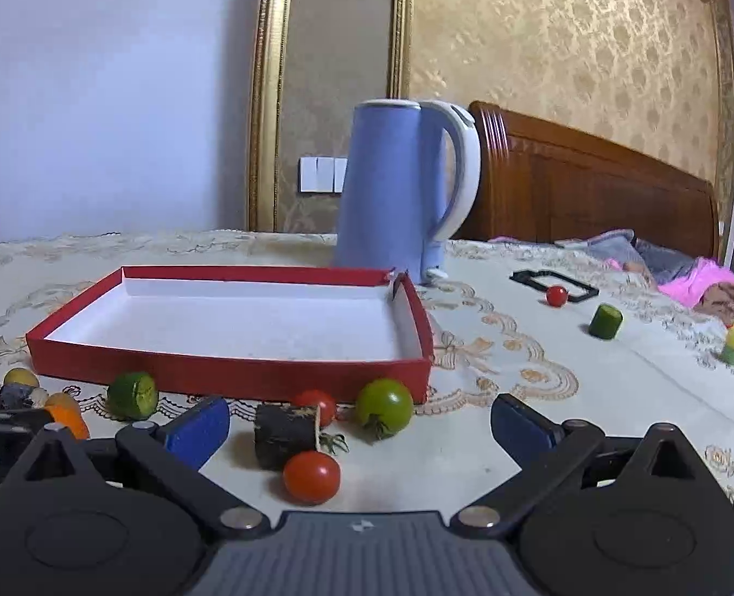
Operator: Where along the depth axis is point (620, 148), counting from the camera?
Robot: ~132.1 cm
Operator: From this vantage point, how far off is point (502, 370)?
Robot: ~31.6 cm
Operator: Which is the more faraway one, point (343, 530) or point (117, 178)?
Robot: Point (117, 178)
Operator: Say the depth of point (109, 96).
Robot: ~82.0 cm
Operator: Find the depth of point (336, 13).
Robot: ~86.7 cm
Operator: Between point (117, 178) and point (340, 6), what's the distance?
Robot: ~74.5 cm
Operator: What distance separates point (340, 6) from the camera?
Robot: ~86.3 cm
